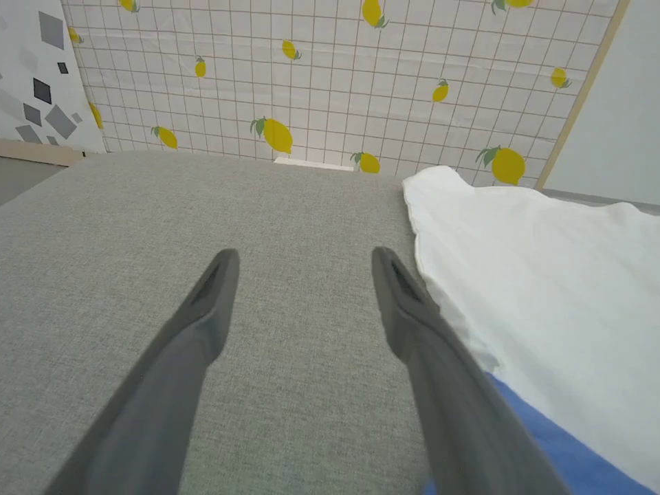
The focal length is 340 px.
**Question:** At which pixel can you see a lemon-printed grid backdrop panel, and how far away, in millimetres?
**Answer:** column 334, row 69, 792 mm

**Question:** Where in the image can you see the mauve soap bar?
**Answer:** This photo doesn't show any mauve soap bar.

